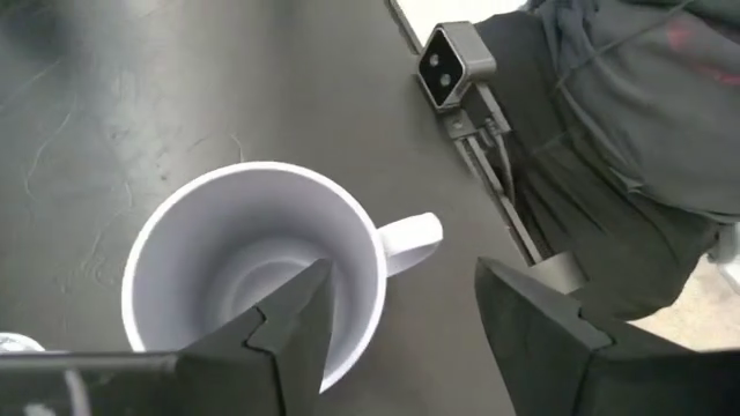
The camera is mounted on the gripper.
> How far must the end effector move forward until its tips are level with the handle at 412,235? Use a full sentence.
The along-axis distance from the fingertips to the handle at 412,235 works out to 43 millimeters.
> what sideways move puts the gripper in line with the handle at 412,235? Use a full sentence.
The TCP must translate sideways to align with the handle at 412,235, by 6 millimeters to the right.
